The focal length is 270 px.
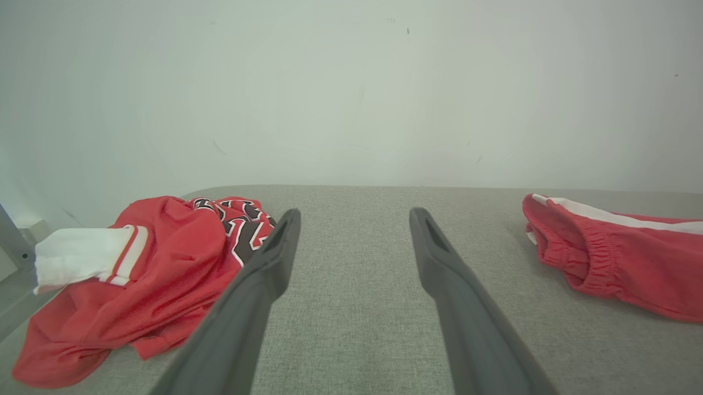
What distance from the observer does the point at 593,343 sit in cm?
19.6

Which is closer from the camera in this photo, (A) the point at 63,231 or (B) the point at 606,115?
(A) the point at 63,231

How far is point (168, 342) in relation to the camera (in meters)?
0.19

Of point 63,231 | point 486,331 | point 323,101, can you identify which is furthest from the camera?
point 323,101

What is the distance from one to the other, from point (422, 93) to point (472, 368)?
547 mm

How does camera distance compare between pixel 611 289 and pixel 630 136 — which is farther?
pixel 630 136

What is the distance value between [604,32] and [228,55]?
0.71m

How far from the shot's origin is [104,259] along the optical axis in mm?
223

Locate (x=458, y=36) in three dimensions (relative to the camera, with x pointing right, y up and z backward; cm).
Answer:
(19.7, 31.6, -48.0)

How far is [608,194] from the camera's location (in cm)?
43.4

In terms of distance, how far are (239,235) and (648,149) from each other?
84.9 cm

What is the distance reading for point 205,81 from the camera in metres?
0.52

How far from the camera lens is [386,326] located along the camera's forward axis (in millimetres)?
210

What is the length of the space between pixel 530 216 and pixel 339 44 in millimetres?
434

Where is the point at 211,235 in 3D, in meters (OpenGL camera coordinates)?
(-0.126, -0.025, -0.239)

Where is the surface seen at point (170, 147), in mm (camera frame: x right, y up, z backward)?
(-398, 135, -581)

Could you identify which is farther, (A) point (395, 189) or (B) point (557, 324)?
(A) point (395, 189)

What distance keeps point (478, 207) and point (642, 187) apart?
0.57 meters

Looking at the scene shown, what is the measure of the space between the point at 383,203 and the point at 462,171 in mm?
305

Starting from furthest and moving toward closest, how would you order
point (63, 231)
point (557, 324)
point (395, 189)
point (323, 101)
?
point (323, 101) → point (395, 189) → point (63, 231) → point (557, 324)

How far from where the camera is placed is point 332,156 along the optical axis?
1.915 feet

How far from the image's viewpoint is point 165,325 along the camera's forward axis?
19.8 centimetres

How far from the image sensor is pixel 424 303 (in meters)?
0.23
